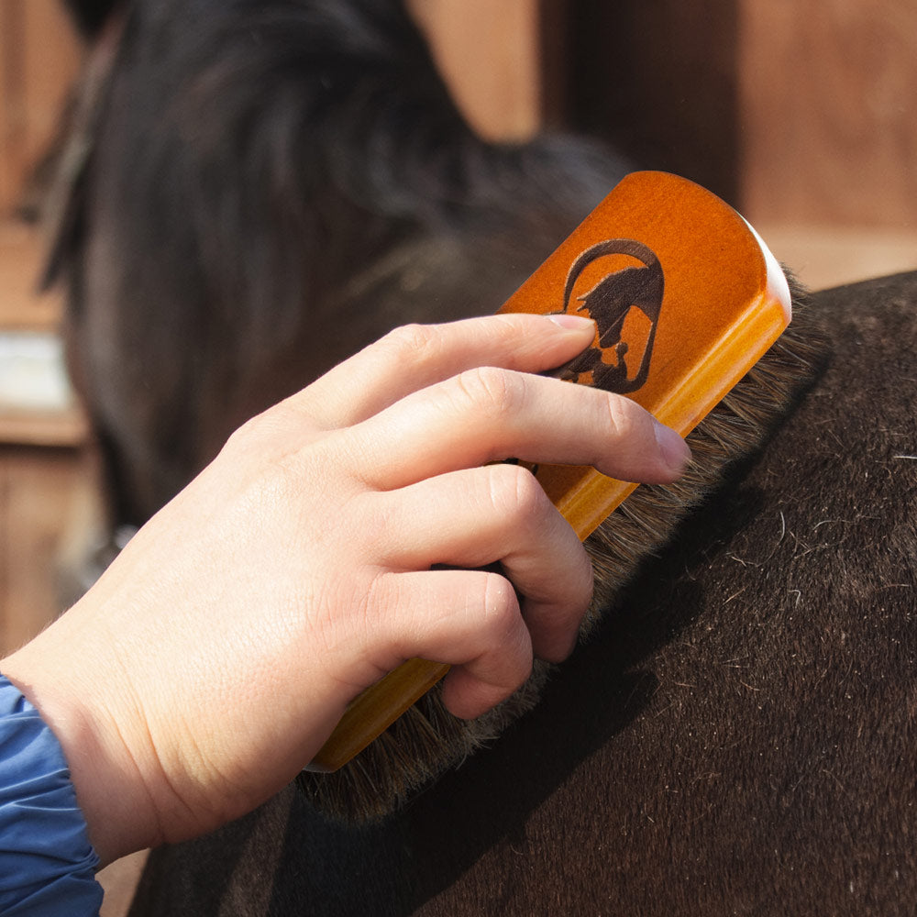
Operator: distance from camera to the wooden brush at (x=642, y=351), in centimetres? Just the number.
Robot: 32.6
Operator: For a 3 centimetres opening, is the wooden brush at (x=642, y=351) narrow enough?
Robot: Nope.
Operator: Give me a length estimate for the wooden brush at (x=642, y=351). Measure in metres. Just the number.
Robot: 0.160
